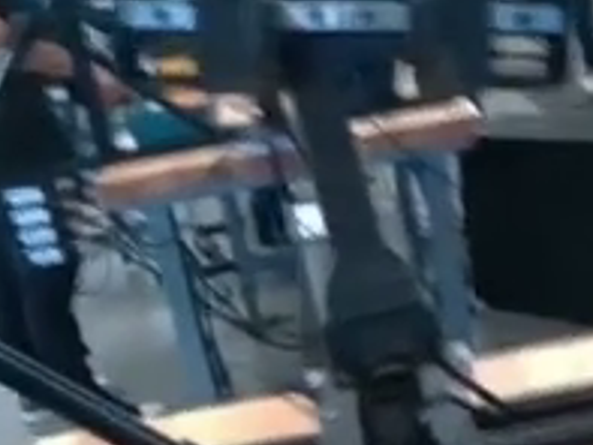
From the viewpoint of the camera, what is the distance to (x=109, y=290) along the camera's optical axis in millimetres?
3626

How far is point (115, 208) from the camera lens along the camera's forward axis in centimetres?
194.9

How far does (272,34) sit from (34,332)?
5.987 feet

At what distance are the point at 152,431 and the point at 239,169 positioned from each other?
1.21 metres

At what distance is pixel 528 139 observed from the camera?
264.0 cm

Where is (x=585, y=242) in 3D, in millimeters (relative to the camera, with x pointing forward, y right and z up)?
(2618, 794, -54)

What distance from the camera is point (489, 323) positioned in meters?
2.79

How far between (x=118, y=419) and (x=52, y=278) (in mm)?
1411

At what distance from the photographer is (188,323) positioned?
2133 millimetres

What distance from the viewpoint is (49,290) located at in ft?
6.85

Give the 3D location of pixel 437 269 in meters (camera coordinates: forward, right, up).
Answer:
(2.295, 0.339, -0.113)

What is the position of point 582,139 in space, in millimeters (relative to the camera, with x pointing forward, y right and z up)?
(2536, 753, 214)

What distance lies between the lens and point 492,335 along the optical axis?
8.895 feet

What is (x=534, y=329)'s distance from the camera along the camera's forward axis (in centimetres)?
270.6

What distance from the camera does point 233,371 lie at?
8.377 ft

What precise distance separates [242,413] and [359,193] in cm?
25.2
